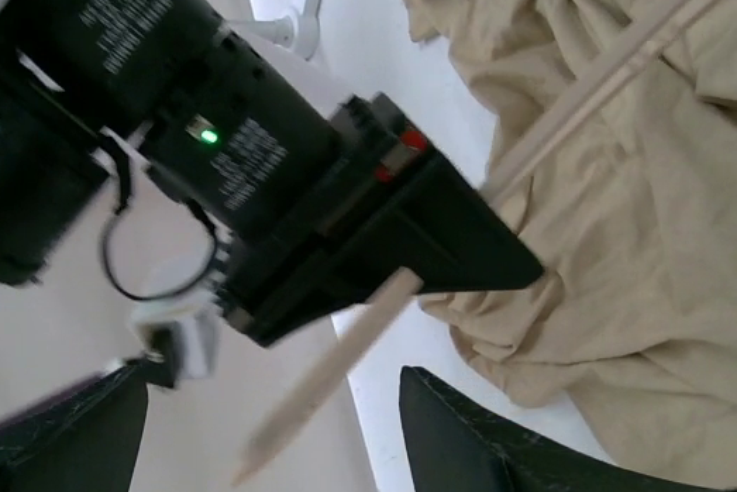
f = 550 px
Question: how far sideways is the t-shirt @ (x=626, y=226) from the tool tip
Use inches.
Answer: Right by 9 in.

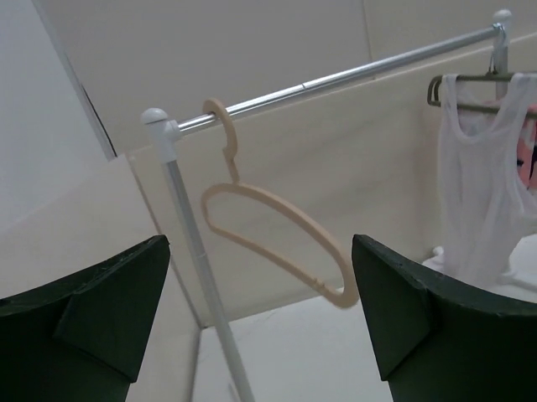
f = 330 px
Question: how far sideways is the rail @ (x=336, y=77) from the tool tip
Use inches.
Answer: Right by 4 in.

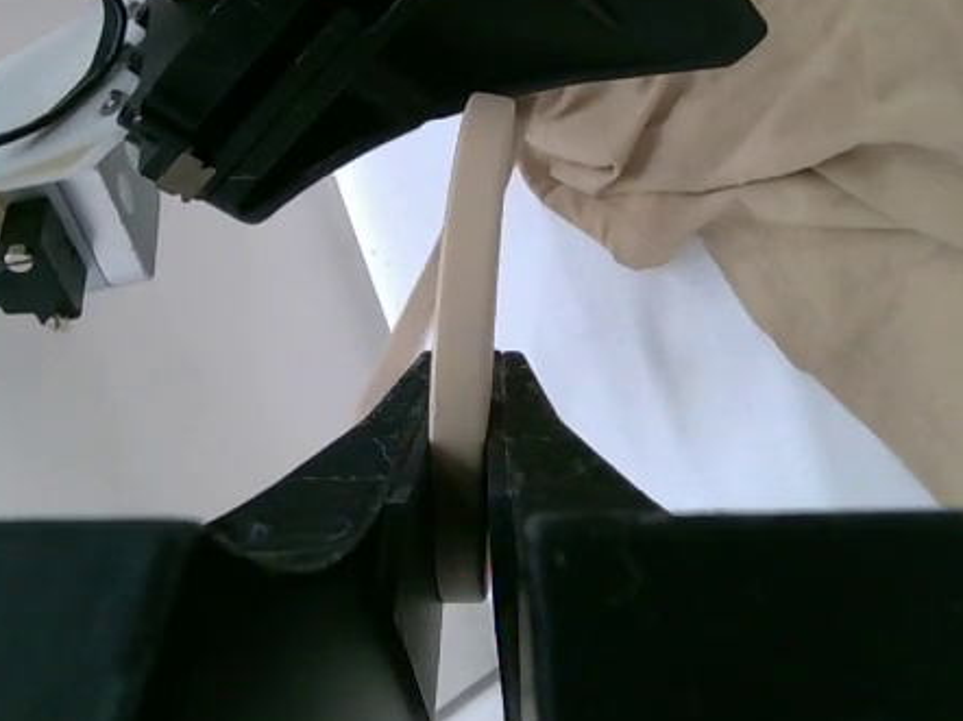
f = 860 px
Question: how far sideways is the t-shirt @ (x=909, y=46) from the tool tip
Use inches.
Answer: Right by 5 in.

